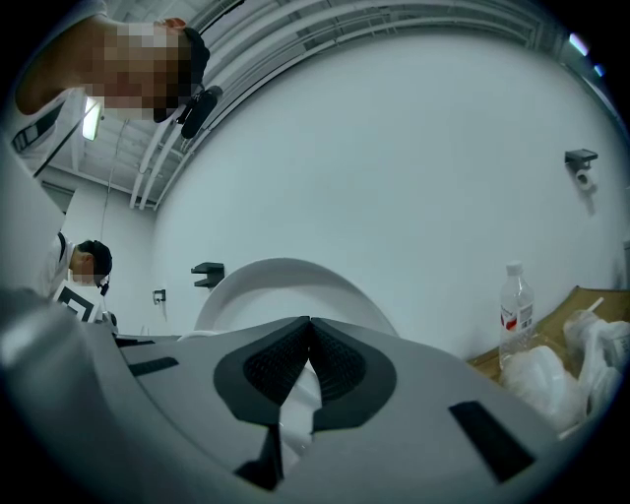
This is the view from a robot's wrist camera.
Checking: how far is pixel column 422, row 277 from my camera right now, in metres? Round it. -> I'd say 0.30 metres.
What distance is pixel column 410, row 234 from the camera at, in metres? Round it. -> It's 0.33 metres away.
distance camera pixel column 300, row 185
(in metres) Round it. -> Approximately 0.50 metres.
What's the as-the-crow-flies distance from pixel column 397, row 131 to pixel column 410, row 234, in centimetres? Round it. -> They're about 36 centimetres apart.
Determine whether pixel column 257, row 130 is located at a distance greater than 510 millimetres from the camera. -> yes
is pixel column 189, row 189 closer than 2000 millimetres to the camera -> yes
